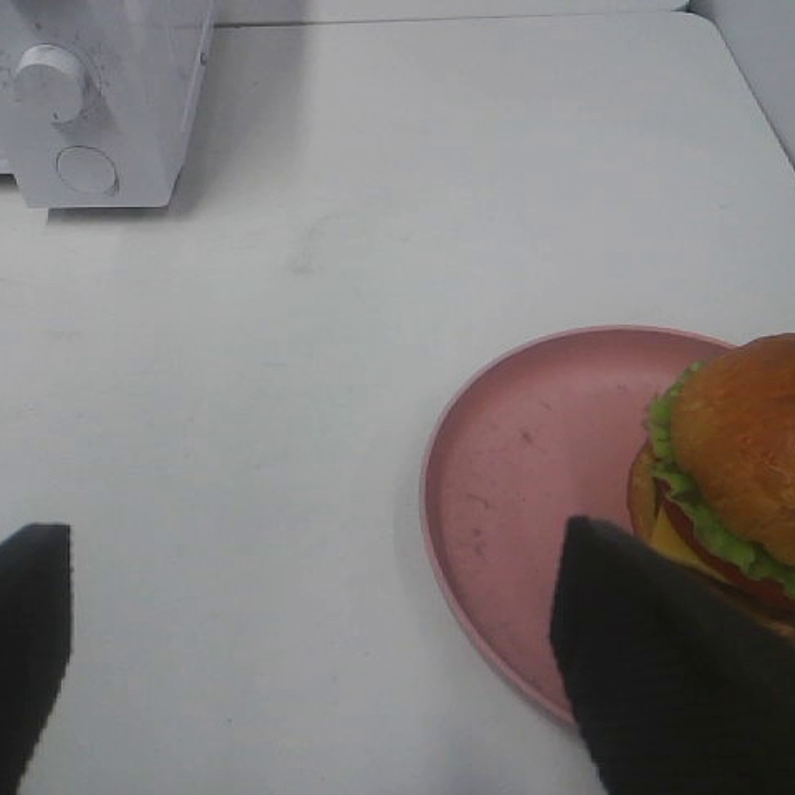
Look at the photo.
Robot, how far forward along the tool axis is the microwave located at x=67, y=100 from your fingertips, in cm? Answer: roughly 36.9cm
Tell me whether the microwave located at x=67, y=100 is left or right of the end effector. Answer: left
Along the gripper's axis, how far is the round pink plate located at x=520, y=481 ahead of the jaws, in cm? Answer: roughly 23.8cm
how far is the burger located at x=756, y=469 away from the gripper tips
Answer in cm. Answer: roughly 20.4cm
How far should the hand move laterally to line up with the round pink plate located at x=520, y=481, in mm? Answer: right 102mm
